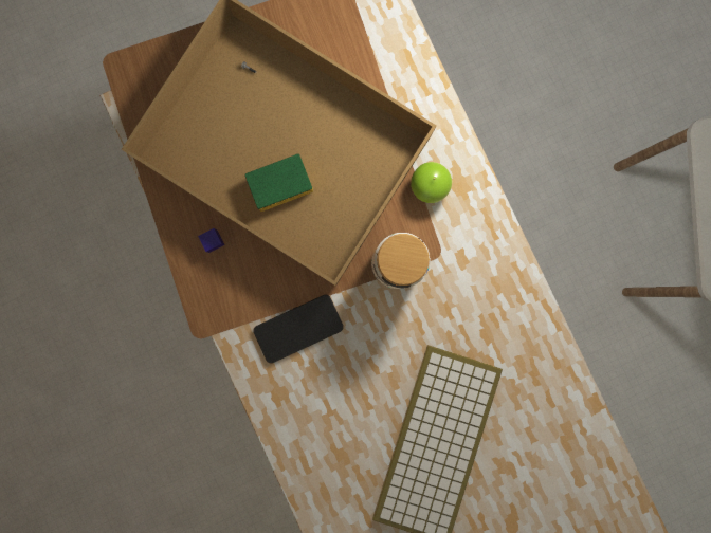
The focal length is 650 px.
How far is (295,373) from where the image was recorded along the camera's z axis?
3.577 ft

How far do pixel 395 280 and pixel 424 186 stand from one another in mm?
182

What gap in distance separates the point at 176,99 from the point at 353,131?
0.996ft

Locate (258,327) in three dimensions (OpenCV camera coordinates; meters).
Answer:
(-0.161, 0.101, 1.083)

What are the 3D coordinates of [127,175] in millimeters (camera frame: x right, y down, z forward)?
(-688, -276, 1965)

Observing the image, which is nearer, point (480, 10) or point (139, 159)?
point (139, 159)

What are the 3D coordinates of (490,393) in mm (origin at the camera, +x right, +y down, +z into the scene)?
(223, 211, 1079)

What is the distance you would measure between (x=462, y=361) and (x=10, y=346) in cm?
148.4

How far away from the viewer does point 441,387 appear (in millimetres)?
1076

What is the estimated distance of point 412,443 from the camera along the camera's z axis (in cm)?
107.1

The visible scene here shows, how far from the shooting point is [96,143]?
196.8 centimetres

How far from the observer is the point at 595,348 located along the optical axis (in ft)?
6.437

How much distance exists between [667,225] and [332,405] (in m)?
1.373

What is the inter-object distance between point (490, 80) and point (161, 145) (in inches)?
47.81

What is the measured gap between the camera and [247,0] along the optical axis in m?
1.992

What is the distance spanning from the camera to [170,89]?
1052 millimetres

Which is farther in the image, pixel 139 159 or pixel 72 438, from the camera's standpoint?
pixel 72 438

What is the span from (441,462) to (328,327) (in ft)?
0.949

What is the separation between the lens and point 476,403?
107.6 cm

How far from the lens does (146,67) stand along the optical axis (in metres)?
1.107
